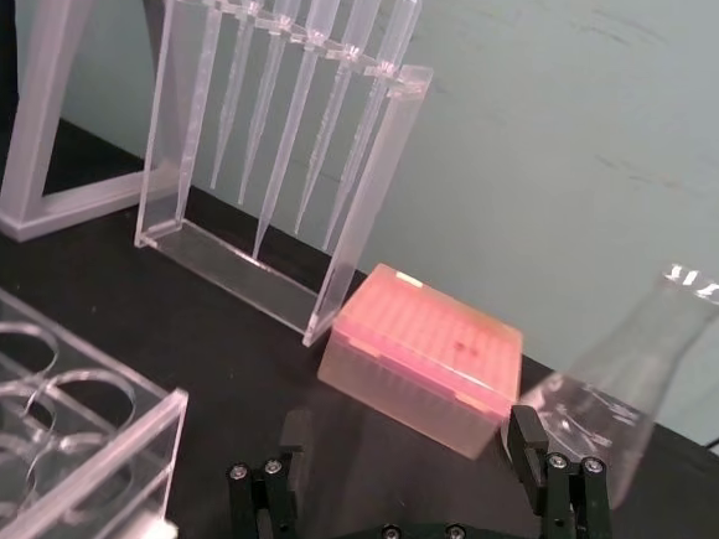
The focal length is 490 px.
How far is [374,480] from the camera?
0.269 m

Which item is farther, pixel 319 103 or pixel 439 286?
pixel 439 286

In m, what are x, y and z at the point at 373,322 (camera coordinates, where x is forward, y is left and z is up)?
(0.297, -0.009, -0.032)

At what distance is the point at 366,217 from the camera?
319 mm

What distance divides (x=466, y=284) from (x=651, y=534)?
46.2cm

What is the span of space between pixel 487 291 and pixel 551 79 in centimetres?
30.7

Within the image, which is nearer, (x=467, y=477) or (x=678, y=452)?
(x=467, y=477)

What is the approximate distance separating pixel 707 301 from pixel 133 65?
845 mm

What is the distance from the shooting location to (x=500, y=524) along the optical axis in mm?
272

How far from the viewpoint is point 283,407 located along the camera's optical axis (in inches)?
11.37

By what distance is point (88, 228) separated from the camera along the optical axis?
0.364m

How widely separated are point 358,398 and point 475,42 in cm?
48.7

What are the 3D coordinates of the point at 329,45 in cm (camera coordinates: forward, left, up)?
(27.7, 1.7, 12.7)

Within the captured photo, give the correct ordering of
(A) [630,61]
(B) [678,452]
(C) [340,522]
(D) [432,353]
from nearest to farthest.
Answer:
(C) [340,522] < (D) [432,353] < (B) [678,452] < (A) [630,61]

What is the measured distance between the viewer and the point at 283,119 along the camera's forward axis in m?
0.731

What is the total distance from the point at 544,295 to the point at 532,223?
0.113 metres

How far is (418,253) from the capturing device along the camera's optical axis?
75.2 centimetres

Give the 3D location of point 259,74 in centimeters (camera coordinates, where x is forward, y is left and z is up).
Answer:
(71.4, 14.5, 28.4)

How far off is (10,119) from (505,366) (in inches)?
19.57

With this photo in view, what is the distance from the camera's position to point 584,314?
69.3 centimetres

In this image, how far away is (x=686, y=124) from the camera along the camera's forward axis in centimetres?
55.2

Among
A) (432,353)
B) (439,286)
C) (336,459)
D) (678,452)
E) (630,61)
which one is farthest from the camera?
(439,286)

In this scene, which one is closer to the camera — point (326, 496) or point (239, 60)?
point (326, 496)
